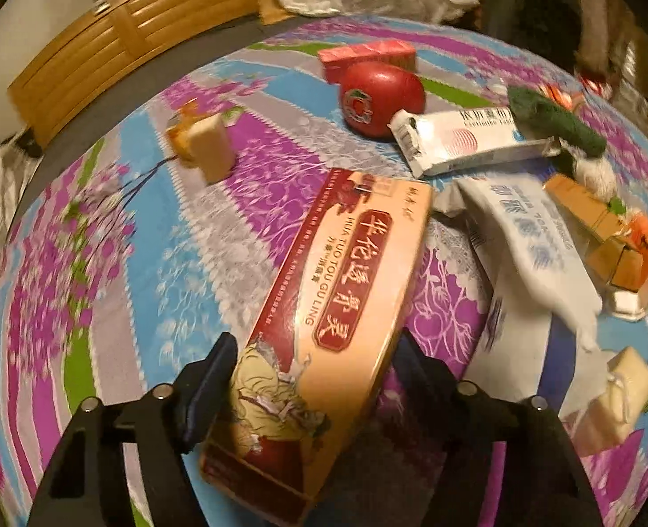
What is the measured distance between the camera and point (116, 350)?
0.15 m

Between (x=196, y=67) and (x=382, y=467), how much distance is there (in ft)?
2.84

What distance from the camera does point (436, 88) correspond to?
0.876 ft

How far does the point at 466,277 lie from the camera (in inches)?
5.53

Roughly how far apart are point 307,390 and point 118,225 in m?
0.27

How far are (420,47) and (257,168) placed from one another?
0.41 m

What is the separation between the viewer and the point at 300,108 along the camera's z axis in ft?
0.92

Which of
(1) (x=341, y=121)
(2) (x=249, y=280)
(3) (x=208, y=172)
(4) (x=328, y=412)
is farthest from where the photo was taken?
(1) (x=341, y=121)

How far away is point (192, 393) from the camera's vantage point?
72mm

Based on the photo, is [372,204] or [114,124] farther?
[114,124]

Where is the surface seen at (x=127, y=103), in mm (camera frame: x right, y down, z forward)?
(-572, -477, 544)

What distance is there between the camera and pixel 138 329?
15.8cm

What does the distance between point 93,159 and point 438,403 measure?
2.095 ft

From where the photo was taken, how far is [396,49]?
0.886ft

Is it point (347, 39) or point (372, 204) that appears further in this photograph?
point (347, 39)

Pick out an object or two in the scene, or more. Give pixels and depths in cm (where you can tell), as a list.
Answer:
- apple [381, 96]: 18.3 cm
- white packet [531, 241]
- long box [336, 312]: 10.4 cm
- white tube box [460, 141]: 16.7 cm
- tan block [213, 151]: 20.2 cm
- bedspread [144, 251]: 19.8 cm

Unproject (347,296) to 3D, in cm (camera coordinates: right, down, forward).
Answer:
(0.9, 1.3, 10.6)

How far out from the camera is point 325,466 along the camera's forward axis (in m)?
0.08
